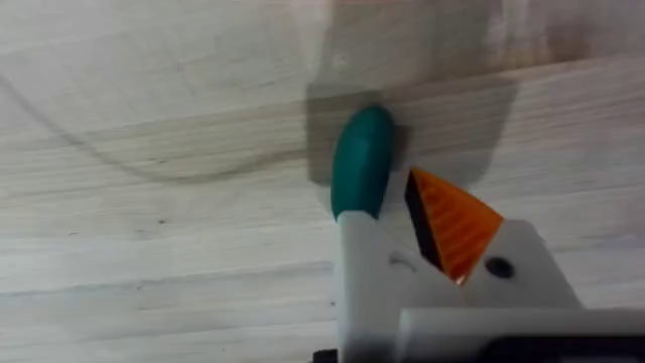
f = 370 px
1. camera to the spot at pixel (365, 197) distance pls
about 7.8 inches
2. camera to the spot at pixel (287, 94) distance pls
about 7.4 inches
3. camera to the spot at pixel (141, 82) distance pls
about 7.3 inches
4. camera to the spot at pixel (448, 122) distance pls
about 7.8 inches
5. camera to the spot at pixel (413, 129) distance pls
about 7.9 inches
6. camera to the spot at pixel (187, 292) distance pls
about 10.6 inches
